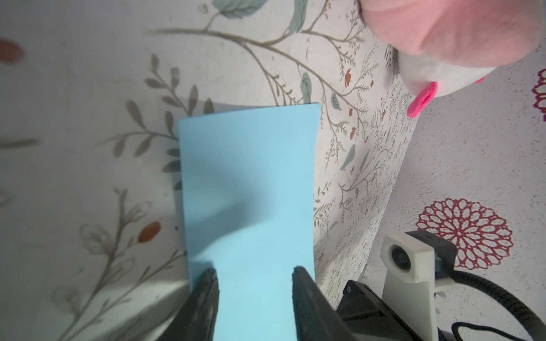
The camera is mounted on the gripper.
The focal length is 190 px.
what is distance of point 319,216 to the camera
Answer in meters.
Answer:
0.181 meters.
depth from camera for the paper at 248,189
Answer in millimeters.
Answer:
93 millimeters.
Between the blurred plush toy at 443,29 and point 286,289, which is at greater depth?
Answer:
Point 286,289.
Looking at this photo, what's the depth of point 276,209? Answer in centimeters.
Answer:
11.4 centimeters.
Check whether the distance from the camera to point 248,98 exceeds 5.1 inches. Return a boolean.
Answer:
False
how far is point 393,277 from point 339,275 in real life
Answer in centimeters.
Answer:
16.5 centimeters.
